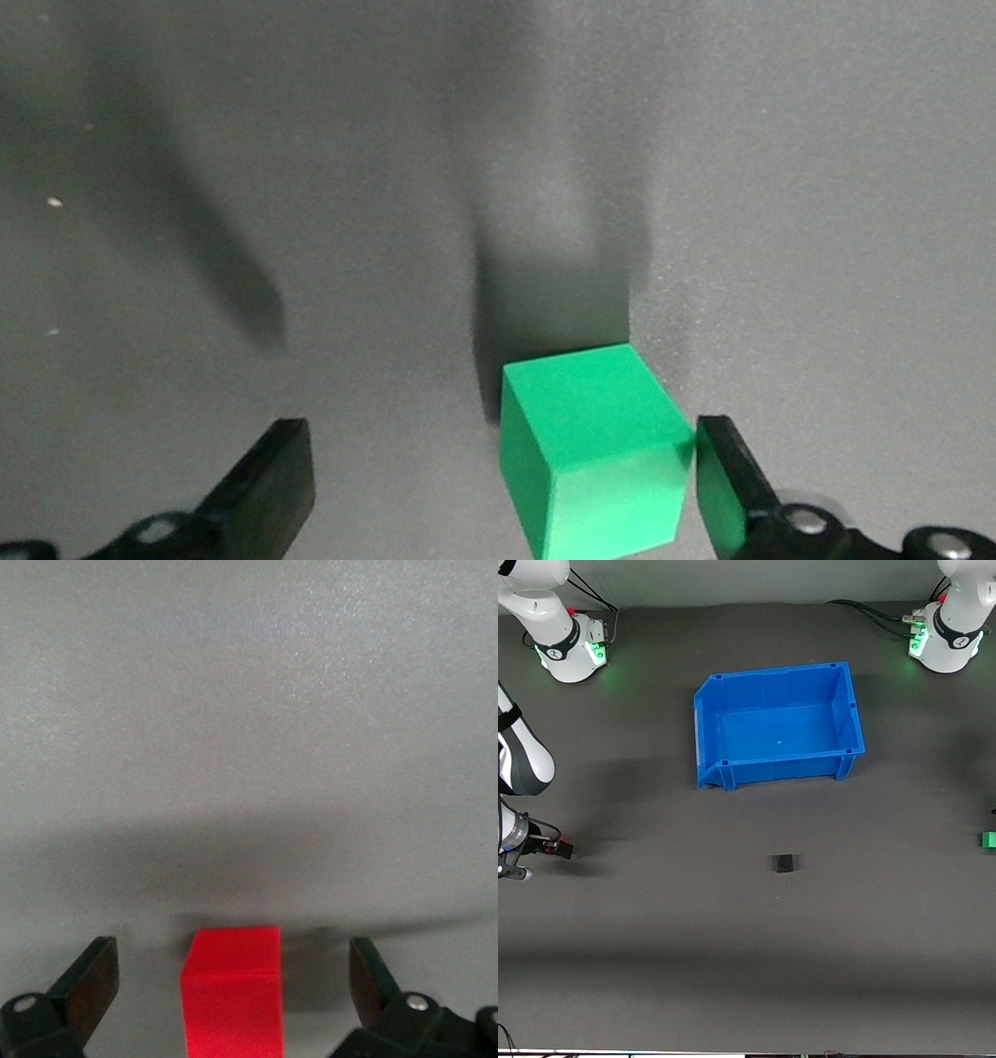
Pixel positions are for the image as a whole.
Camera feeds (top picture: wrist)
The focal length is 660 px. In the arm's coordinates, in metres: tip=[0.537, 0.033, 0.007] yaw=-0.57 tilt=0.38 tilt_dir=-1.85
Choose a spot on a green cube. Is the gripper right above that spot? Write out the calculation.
Green cube: pixel (590, 457)
Where the gripper would land: (505, 459)
Offset right in the image ≈ 0.017 m
Offset up in the image ≈ 0.022 m
Image right, in the arm's axes = (cos(yaw), sin(yaw)) = (cos(-0.57), sin(-0.57)) = (0.842, -0.540)
Image up, in the arm's axes = (-sin(yaw), cos(yaw)) = (0.540, 0.842)
Move = offset right × image right + offset up × image up = 0.017 × (0.842, -0.540) + 0.022 × (0.540, 0.842) = (0.026, 0.009) m
Goal = tip + move = (0.537, 0.033) + (0.026, 0.009) = (0.563, 0.042) m
Length of the move = √(0.026² + 0.009²) = 0.028 m
Lined up (within 0.02 m)? 0.028 ≥ 0.02, so no
